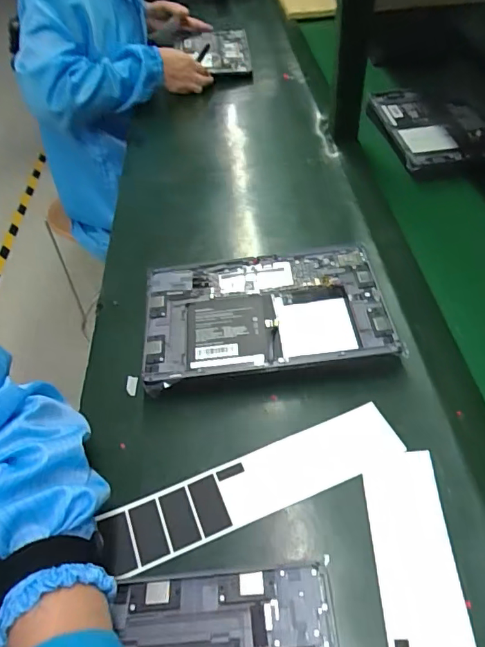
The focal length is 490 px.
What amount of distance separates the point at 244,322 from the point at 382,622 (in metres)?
0.292

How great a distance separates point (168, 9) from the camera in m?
1.061

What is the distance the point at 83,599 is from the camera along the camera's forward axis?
0.291 metres

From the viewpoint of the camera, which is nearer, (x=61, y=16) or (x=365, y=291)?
(x=365, y=291)

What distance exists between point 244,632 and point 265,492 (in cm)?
11.1

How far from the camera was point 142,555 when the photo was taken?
1.292 feet

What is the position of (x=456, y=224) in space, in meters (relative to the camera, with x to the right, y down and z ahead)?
(0.273, -0.126, 0.627)

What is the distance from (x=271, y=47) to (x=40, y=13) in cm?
51.3

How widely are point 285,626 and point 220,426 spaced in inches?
7.25

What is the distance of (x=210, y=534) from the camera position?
1.310ft

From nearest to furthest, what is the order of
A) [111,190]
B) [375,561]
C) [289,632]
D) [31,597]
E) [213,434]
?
1. [31,597]
2. [289,632]
3. [375,561]
4. [213,434]
5. [111,190]

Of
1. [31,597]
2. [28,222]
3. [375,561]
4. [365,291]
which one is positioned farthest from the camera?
[28,222]

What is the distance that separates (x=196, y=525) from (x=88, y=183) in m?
0.862

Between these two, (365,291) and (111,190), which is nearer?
(365,291)

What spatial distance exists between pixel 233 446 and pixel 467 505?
200 mm

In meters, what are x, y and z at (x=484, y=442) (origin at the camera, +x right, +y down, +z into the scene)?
(0.208, 0.102, 0.421)

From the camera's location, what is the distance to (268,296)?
542mm

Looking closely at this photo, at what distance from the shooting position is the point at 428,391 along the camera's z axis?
1.520 ft

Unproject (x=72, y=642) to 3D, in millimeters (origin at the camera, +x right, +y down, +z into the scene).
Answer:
(-92, 172, 265)

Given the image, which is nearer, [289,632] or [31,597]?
[31,597]

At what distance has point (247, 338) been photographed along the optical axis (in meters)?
0.505

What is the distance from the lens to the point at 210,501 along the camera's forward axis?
1.372 feet

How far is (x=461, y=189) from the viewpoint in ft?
2.167
